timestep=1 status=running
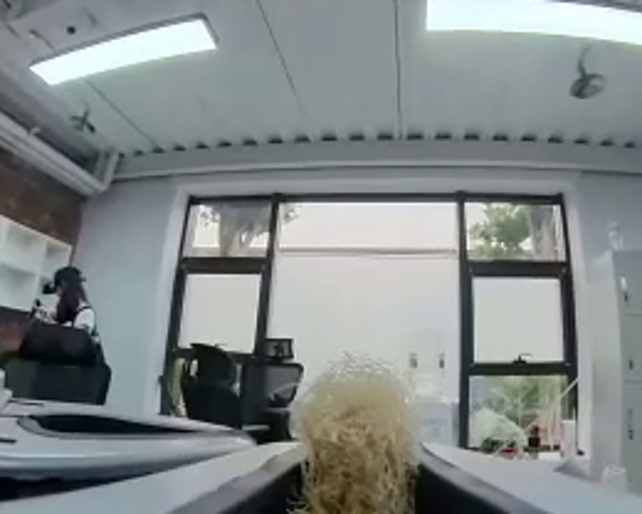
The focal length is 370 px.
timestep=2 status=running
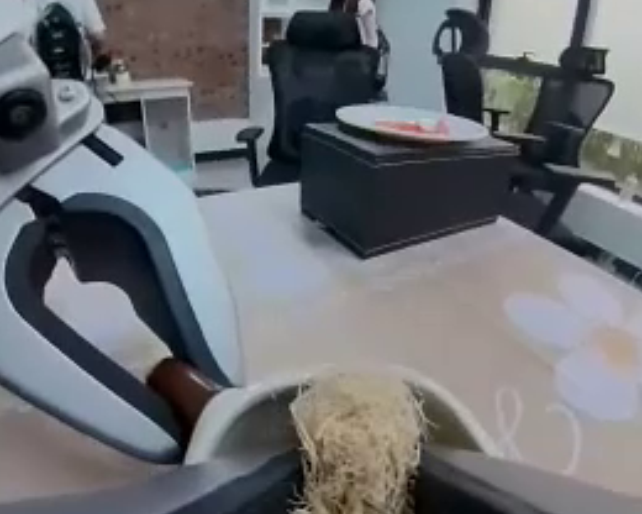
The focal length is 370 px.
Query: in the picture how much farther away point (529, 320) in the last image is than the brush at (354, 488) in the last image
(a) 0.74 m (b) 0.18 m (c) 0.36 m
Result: (b) 0.18 m
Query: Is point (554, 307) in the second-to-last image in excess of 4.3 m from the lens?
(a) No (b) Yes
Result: (a) No
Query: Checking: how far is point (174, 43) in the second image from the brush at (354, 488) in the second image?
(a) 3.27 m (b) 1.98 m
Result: (a) 3.27 m
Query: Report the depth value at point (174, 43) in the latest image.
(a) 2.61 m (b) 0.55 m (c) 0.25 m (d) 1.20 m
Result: (a) 2.61 m
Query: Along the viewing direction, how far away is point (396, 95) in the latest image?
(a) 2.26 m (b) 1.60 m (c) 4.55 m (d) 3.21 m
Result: (d) 3.21 m
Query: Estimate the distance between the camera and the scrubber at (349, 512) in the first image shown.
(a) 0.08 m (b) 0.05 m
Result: (a) 0.08 m
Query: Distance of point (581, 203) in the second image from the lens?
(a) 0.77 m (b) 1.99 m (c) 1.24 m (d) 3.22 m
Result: (b) 1.99 m
